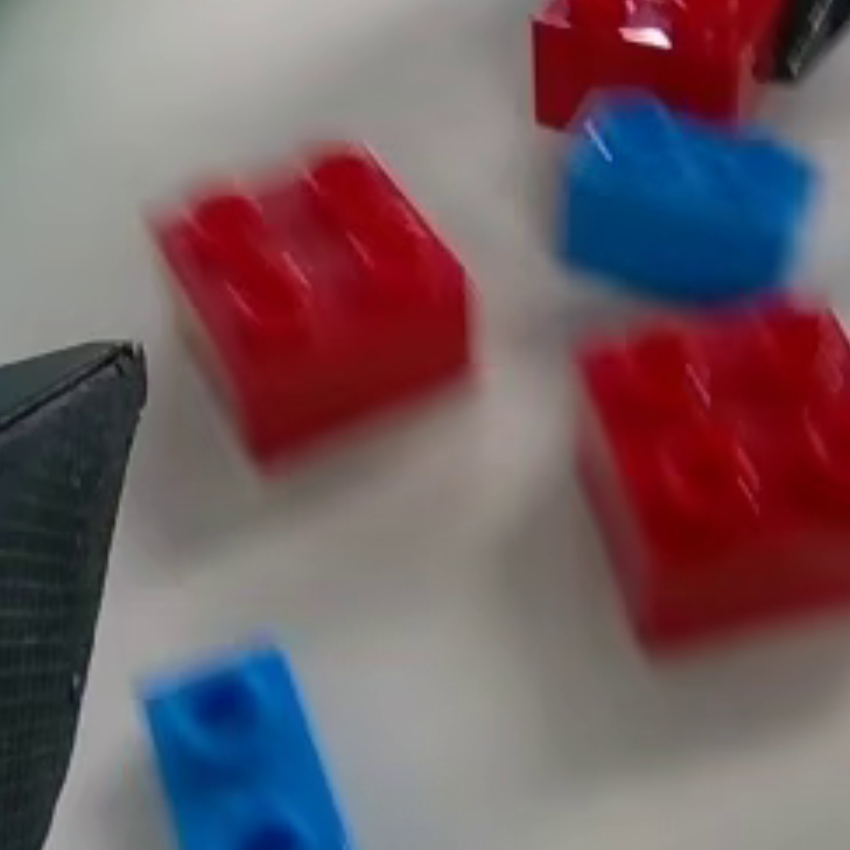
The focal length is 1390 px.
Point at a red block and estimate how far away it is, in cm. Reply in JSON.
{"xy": [743, 463], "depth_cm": 15.6}
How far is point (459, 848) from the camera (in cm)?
14.2
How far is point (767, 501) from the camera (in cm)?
15.4
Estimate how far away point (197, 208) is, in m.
0.184
